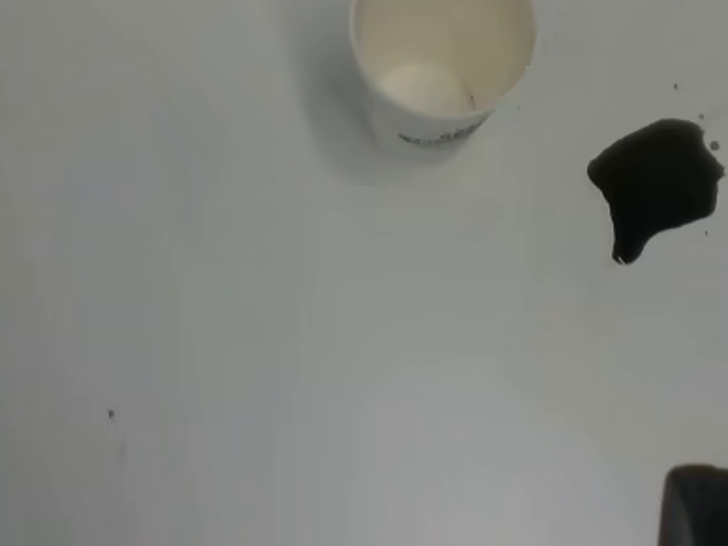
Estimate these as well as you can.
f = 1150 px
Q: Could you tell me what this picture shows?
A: It looks down on a white surface where an empty-looking pale cup stands near a dark puddle, with a dark shape poking in at the bottom right corner.
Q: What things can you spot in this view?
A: A pale cup, a dark spill with a few small specks, and part of a dark object at the lower right edge, all on a white surface.
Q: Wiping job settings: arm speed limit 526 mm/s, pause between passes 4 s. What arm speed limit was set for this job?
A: 526 mm/s
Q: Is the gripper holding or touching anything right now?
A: Nothing that can be seen.
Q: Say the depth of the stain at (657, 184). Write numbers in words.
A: Six hundred forty-nine millimetres
